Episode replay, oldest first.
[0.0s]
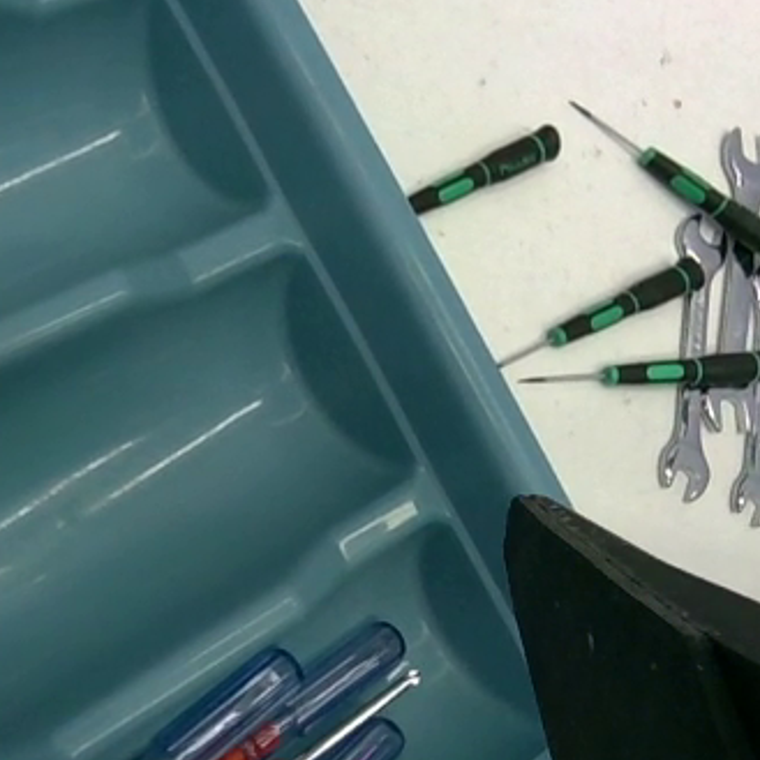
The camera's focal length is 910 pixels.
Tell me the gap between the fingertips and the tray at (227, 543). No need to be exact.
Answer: 22 cm.
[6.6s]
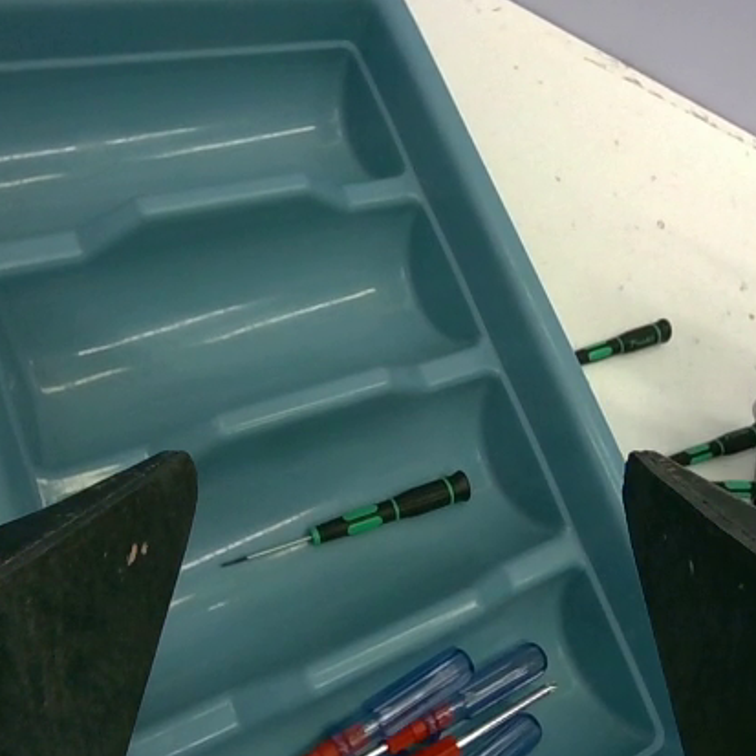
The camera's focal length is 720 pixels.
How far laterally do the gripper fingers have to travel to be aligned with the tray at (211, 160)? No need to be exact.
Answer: 13 cm to the left.
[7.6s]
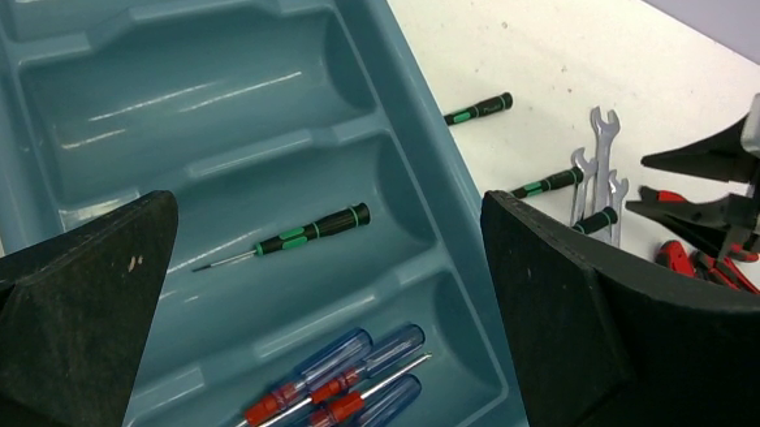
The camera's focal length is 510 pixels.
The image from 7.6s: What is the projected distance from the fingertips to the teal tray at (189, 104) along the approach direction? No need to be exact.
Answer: 21 cm.
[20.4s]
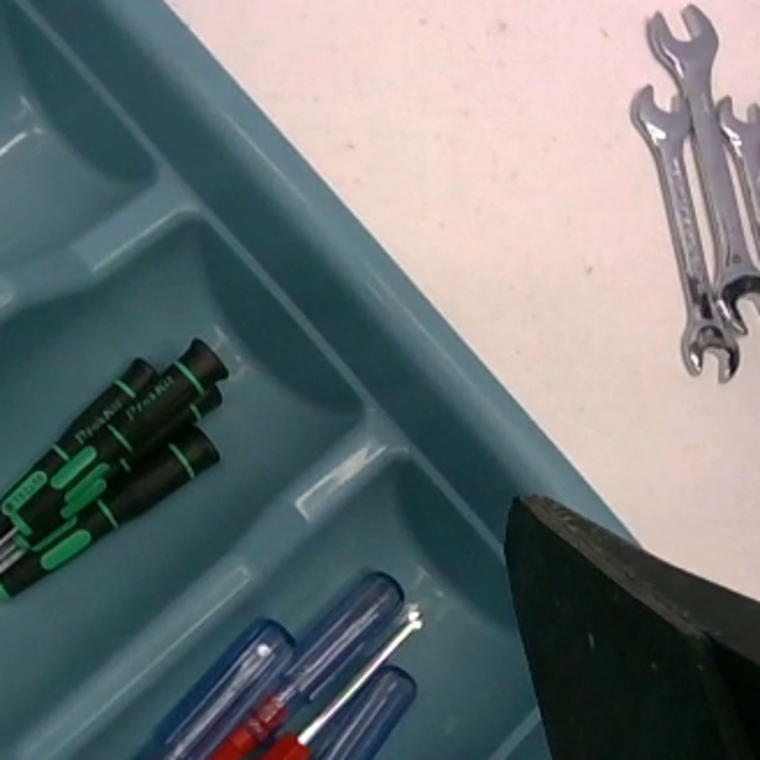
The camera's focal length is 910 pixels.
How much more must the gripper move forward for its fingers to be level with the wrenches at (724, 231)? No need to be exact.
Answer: 28 cm.
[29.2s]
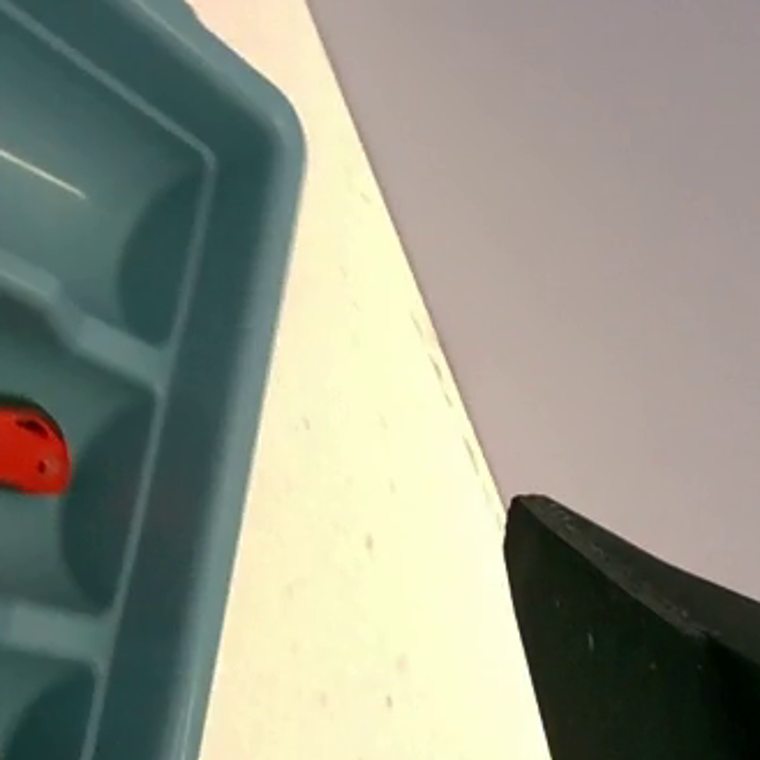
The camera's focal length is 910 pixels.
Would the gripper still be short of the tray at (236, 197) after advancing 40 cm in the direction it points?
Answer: Nope.
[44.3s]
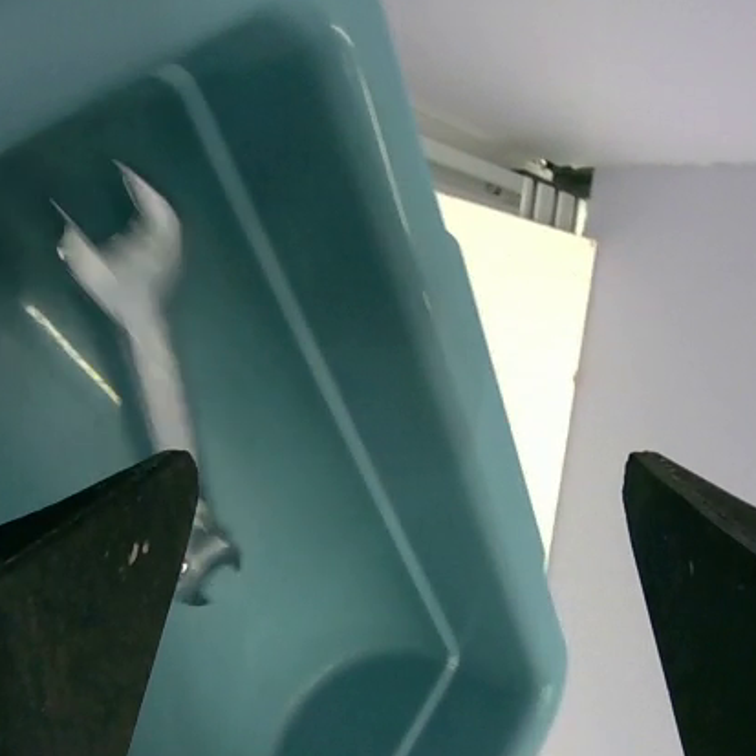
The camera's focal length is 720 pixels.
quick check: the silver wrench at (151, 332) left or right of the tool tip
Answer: Left.
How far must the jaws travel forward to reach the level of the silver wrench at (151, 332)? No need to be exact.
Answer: 5 cm.
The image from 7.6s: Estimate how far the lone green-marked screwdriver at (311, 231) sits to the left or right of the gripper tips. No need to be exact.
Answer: 2 cm to the left.
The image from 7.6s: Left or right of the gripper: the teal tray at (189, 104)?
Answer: Left.
